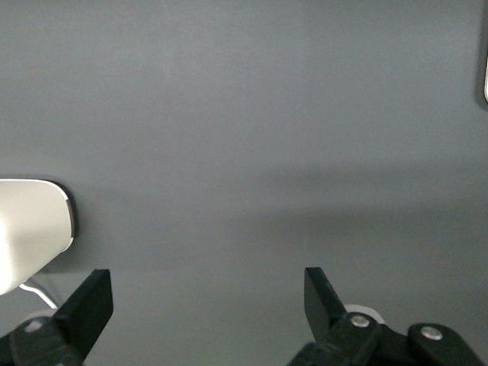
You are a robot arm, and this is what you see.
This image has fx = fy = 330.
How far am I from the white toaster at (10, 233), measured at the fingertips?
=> 39.1 cm
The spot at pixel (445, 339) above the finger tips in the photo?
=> no
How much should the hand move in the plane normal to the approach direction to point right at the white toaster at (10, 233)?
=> 28.1 cm left; 5.3 cm down
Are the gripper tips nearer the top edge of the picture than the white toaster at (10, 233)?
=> no
